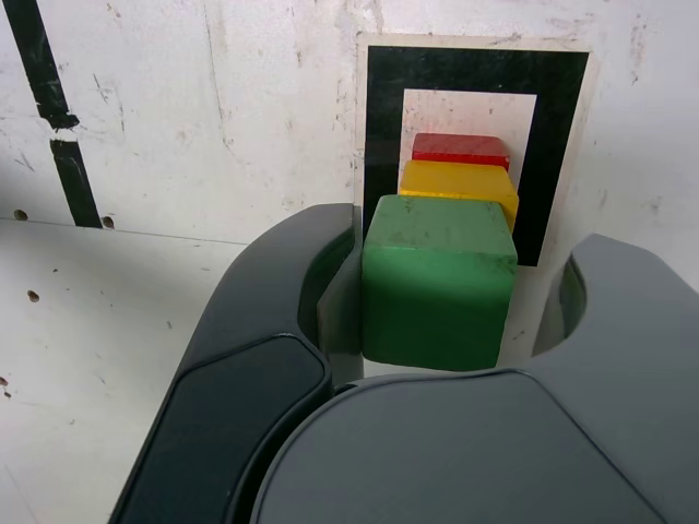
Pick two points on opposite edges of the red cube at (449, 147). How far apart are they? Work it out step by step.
Physical size ≈ 4.1 cm
Opposite edges: (414, 143), (508, 154)
Size in pixels = √((508 − 414)² + (154 − 143)²) = 95 px
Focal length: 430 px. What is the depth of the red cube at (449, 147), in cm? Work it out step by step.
Distance = focal length × physical size ÷ size in pixels = 430 × 4.1 ÷ 95 = 18.6 cm
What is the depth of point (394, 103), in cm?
20.8
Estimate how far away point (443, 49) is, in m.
0.193
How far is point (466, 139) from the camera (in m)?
0.201
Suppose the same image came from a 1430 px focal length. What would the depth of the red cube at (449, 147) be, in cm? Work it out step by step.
Distance = focal length × physical size ÷ size in pixels = 1430 × 4.1 ÷ 95 = 61.7 cm
